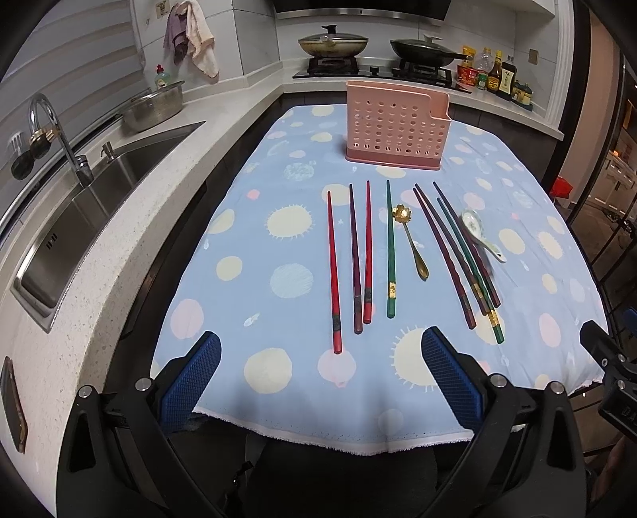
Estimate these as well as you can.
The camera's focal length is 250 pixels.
Operator: Distance of the surface at column 251, row 124 relative to the surface at column 331, row 307 in centimetres? Number only.
Robot: 52.4
Operator: From the camera, how far is the surface at column 254, row 220 in centimetres? Number only.
Robot: 33.3
Operator: Q: distance between the surface at column 254, row 220 and the surface at column 155, row 131 in centimetres? Number only.
Robot: 58.7
Operator: Which one is more distant from the lens: the surface at column 340, row 356 or the surface at column 199, row 360?
Robot: surface at column 340, row 356
Operator: What's the depth to the surface at column 251, row 124 in centimetres? Number only.
Robot: 54.3
